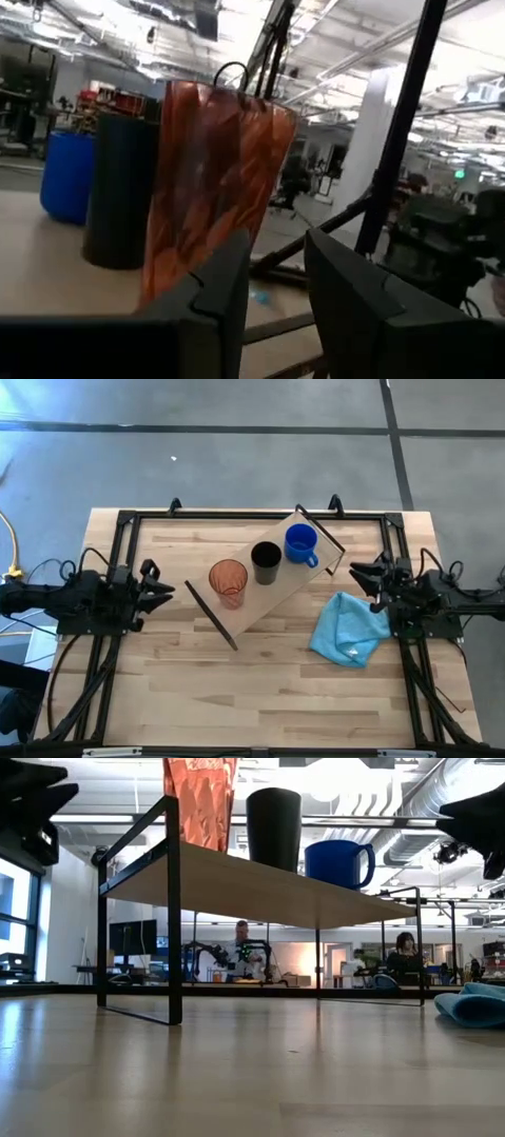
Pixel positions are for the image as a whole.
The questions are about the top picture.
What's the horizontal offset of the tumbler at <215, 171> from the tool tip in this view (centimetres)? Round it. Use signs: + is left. 3
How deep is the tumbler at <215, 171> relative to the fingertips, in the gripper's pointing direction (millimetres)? 97
